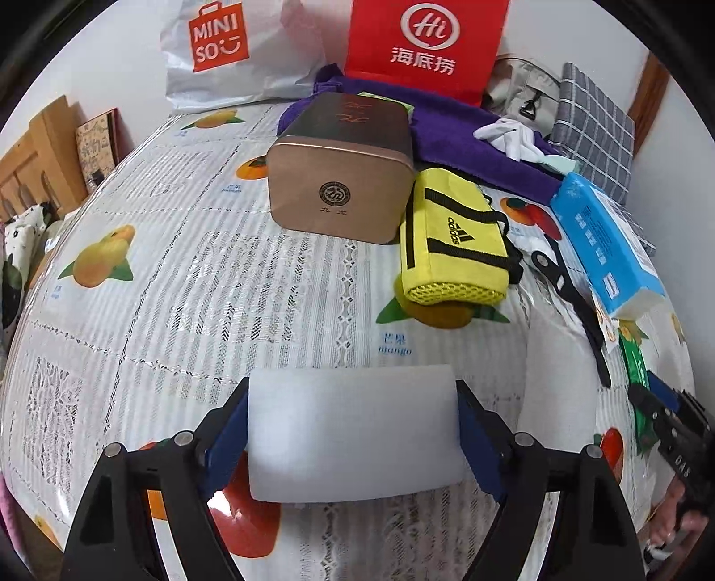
lens-to-point at <446, 339> distance: 0.143 m
distance camera to the point at <202, 298>: 0.137 m
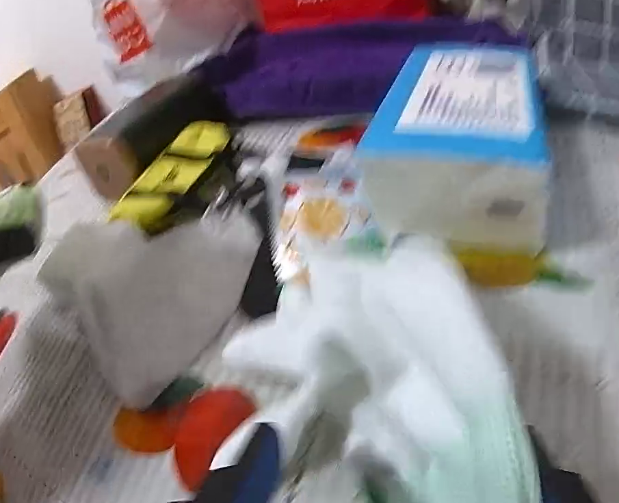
lens-to-point at <482, 101> distance: 0.199 m
distance camera to the point at <583, 261>: 0.177 m
